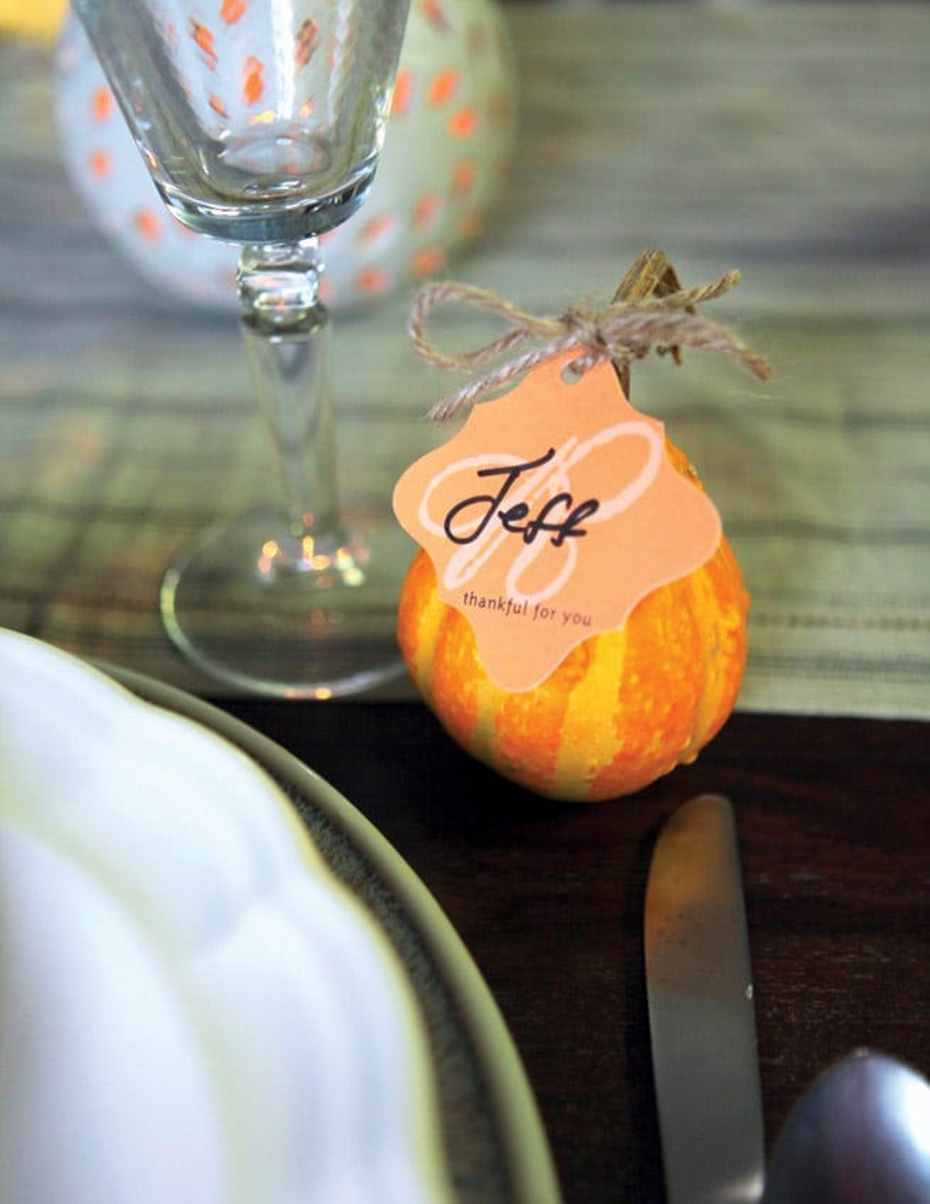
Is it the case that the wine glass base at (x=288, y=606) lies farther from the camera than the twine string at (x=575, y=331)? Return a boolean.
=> true
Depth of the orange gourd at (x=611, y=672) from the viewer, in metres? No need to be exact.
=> Looks like 0.42 metres.
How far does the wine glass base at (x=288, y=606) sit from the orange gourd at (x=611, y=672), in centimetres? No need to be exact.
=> 13 centimetres
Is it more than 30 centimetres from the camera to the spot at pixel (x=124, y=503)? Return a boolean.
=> true
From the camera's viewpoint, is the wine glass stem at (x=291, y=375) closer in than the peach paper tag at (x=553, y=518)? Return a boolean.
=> false
